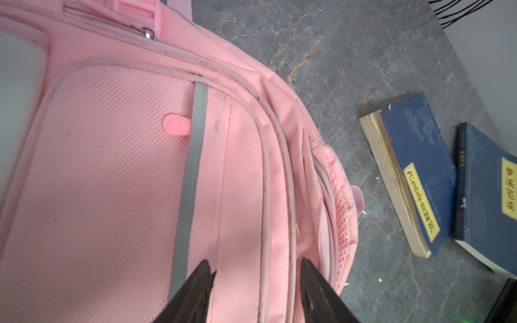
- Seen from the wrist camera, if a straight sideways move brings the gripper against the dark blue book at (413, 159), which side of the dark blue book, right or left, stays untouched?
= right
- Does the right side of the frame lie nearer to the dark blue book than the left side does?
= yes
